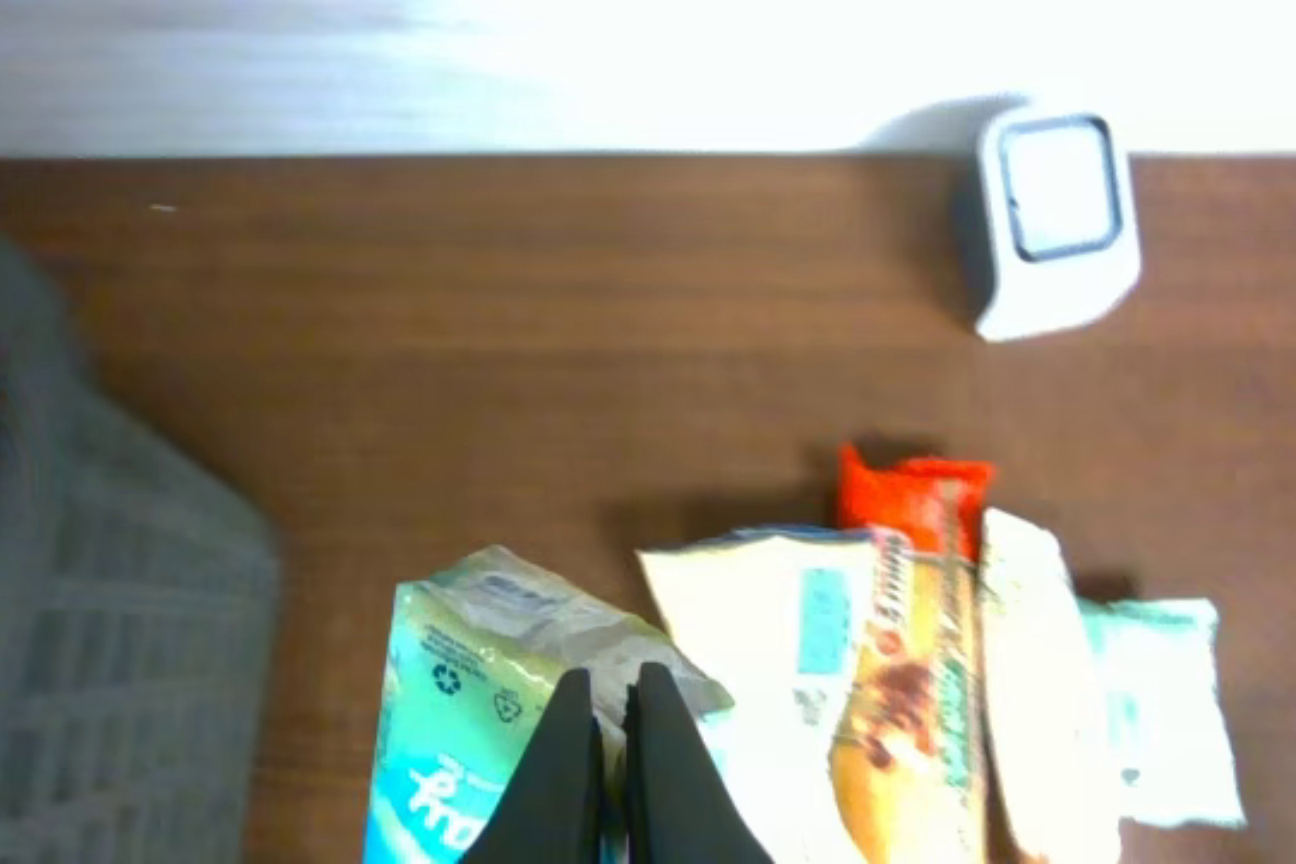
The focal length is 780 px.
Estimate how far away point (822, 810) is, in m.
0.421
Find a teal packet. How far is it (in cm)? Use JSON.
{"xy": [1153, 634], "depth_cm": 44.5}
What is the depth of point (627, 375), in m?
0.526
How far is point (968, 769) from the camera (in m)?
0.429
